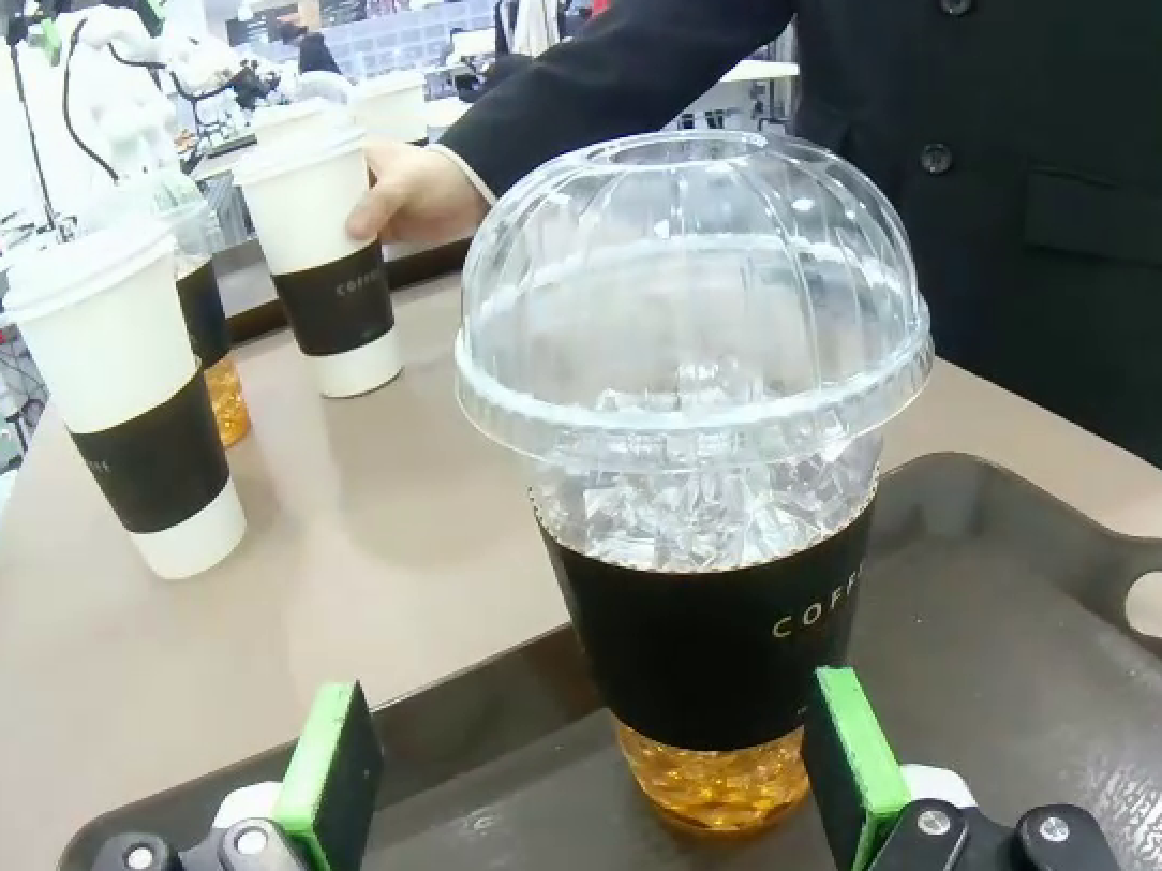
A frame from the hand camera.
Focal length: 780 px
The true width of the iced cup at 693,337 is 0.080 m.
